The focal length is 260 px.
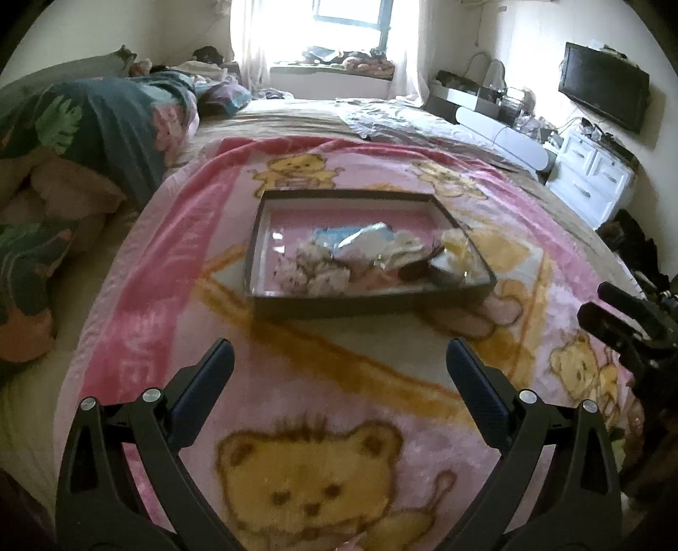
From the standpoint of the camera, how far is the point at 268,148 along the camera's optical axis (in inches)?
23.48

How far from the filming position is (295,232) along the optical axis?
1.240 ft

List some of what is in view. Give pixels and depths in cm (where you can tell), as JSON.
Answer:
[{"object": "pink bear-print blanket", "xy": [140, 271], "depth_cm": 29.3}, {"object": "floral quilt", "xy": [110, 123]}]

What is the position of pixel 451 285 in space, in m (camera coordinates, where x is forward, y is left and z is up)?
(0.309, -0.142, -0.019)

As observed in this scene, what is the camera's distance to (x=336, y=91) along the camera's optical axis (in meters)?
2.316

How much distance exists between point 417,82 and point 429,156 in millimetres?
2165

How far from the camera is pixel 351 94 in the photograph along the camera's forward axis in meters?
2.359

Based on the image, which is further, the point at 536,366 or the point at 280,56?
the point at 280,56

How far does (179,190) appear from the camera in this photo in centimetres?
42.5

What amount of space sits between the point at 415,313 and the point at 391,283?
0.161 ft

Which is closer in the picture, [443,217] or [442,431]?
[442,431]

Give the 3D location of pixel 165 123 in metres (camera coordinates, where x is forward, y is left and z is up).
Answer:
(0.368, 0.339, 0.288)

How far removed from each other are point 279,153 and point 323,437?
0.621 meters

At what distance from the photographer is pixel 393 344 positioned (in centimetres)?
25.7

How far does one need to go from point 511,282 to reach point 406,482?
32.8cm

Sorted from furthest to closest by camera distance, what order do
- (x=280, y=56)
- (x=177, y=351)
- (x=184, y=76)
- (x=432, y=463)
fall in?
1. (x=280, y=56)
2. (x=184, y=76)
3. (x=177, y=351)
4. (x=432, y=463)

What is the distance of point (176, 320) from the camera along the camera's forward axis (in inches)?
9.90

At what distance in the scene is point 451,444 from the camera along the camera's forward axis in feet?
0.574
